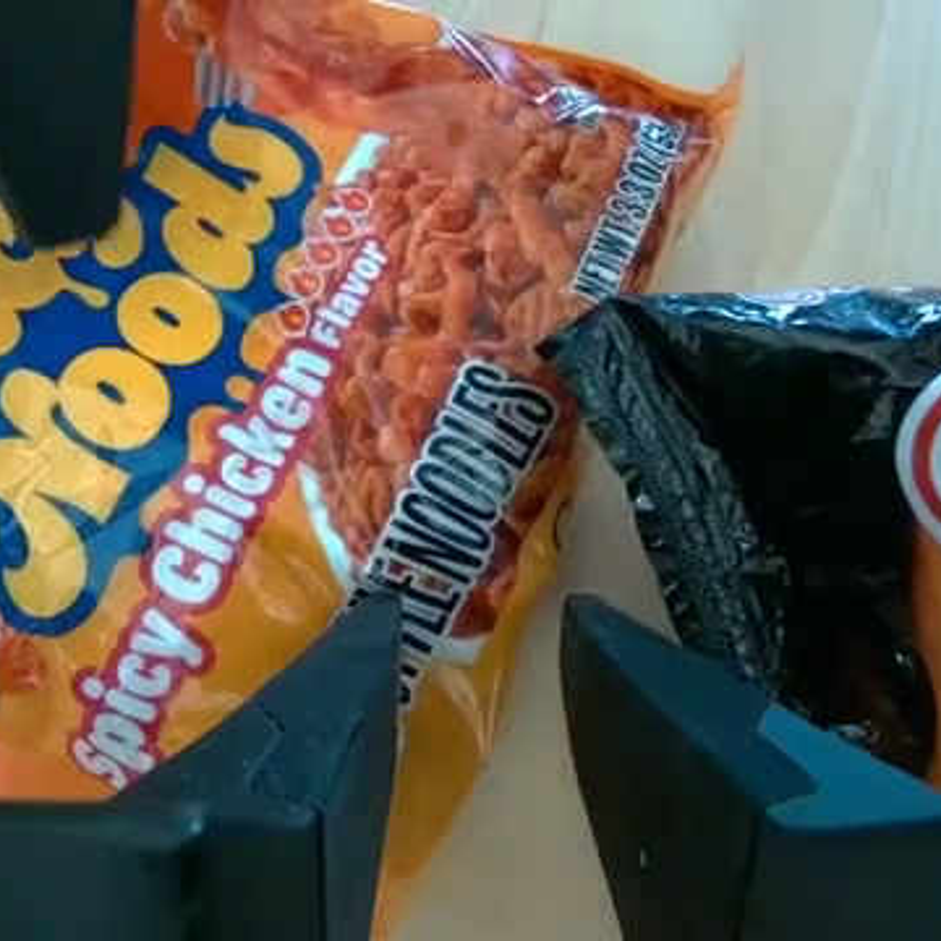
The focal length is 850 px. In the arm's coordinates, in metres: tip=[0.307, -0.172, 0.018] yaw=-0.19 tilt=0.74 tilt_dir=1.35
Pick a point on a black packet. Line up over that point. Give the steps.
Black packet: at (913, 524)
Going straight down, the gripper lands at: (469, 638)
Gap right in the picture: about 0.047 m
Gap up in the picture: about 0.007 m
Picture right, in the arm's axes = (cos(yaw), sin(yaw)) = (cos(-0.19), sin(-0.19)) = (0.982, -0.189)
Picture up, in the arm's axes = (-sin(yaw), cos(yaw)) = (0.189, 0.982)
Move = gap right * picture right + gap up * picture up = 0.047 * (0.982, -0.189) + 0.007 * (0.189, 0.982) = (0.047, -0.002) m
New position = tip + move = (0.307, -0.172) + (0.047, -0.002) = (0.354, -0.174) m
Distance to move = sqrt(0.047^2 + (-0.002)^2) = 0.047 m
Already lined up (within 0.02 m)? 0.047 >= 0.02, so no
